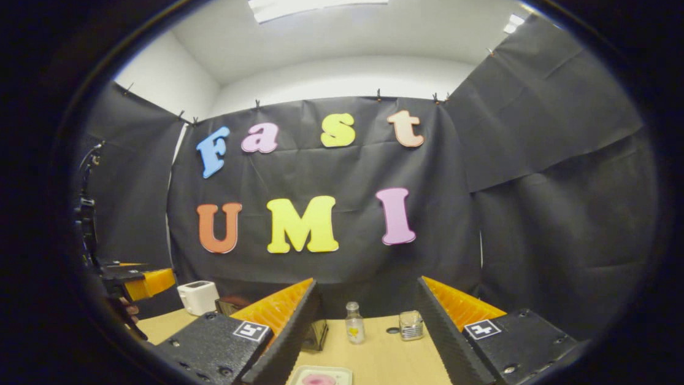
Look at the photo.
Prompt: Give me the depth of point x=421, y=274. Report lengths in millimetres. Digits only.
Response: 812

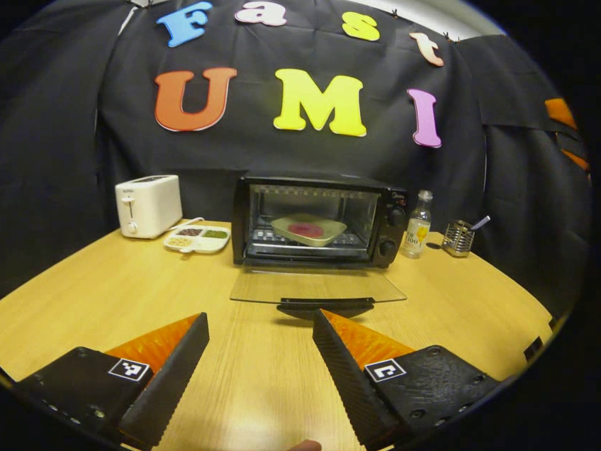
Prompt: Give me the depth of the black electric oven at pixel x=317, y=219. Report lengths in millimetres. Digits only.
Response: 582

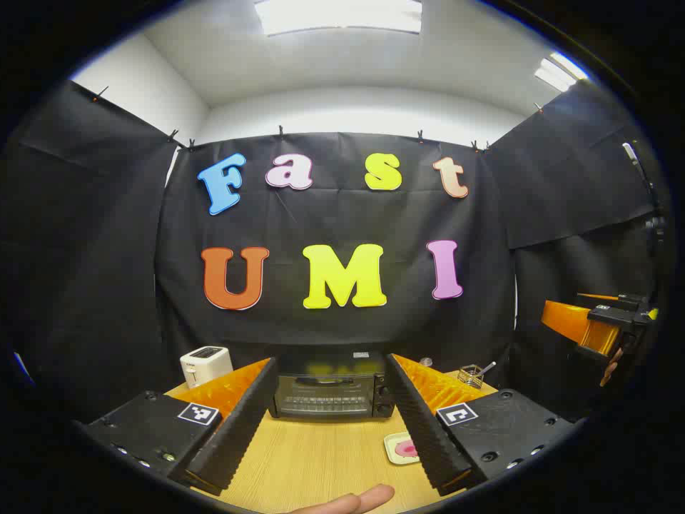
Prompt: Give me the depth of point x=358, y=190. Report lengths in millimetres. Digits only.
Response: 991

